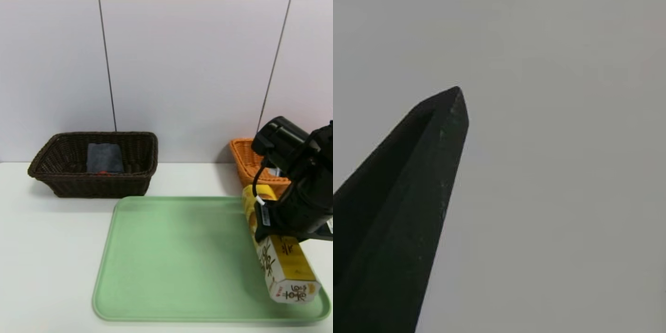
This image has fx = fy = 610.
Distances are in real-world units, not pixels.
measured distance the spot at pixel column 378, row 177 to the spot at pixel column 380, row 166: 0.003 meters.
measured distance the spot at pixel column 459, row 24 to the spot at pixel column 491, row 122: 0.078 meters.
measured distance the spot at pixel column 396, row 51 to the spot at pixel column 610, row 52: 0.108 meters.
